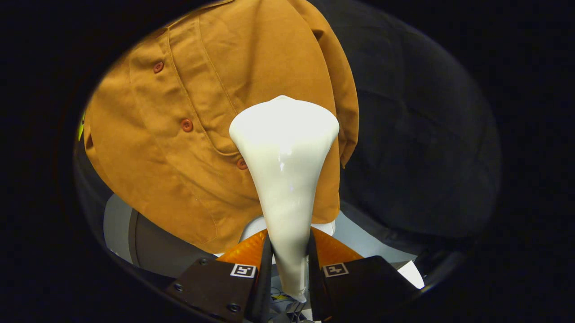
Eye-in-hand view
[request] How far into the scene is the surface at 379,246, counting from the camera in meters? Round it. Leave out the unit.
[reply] 0.65
